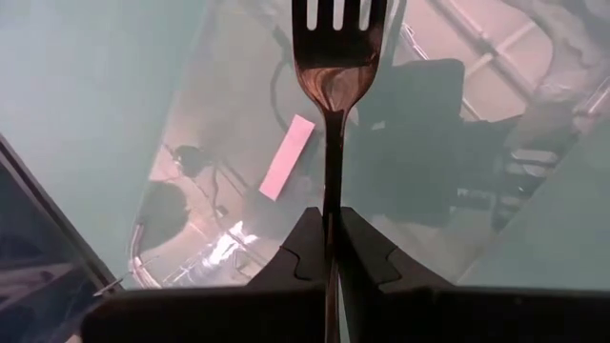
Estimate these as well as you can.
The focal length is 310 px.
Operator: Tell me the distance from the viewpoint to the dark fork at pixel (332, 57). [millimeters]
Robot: Estimated at 87 millimetres.
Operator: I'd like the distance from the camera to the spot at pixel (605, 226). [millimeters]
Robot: It's roughly 105 millimetres from the lens.
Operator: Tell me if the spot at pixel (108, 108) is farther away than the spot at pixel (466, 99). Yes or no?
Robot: yes
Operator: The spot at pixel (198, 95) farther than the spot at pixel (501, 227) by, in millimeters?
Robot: Just about 32 millimetres.
